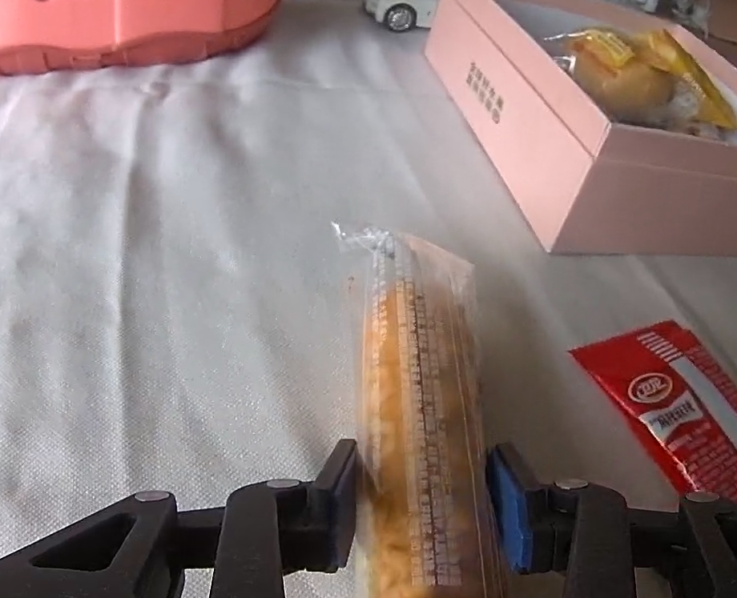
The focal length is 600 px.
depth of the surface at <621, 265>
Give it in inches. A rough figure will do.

approx. 10 inches

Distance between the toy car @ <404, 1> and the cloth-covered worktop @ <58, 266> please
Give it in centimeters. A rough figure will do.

approx. 32 centimeters

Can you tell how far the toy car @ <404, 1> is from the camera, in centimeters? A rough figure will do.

approx. 40 centimeters

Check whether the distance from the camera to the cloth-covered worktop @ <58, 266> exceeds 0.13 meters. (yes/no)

yes

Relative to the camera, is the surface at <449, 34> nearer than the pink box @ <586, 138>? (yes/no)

no

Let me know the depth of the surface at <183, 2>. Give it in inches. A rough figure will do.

approx. 11 inches

